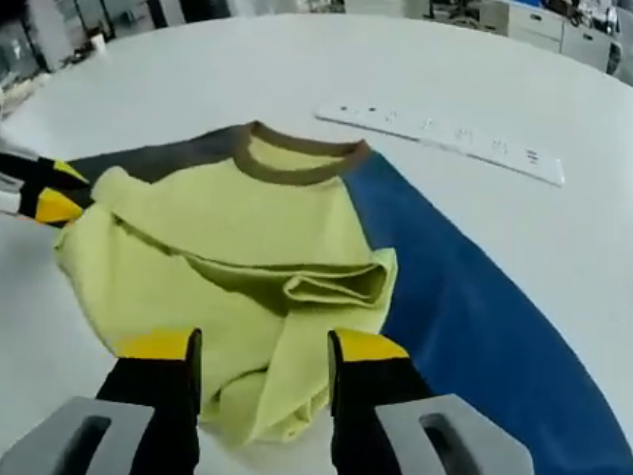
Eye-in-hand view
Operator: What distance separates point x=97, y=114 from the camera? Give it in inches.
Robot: 17.5 in
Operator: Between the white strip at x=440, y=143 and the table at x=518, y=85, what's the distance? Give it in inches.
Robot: 10.3 in
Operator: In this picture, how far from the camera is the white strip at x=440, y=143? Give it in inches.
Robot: 11.5 in
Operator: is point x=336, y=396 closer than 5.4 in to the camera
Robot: Yes
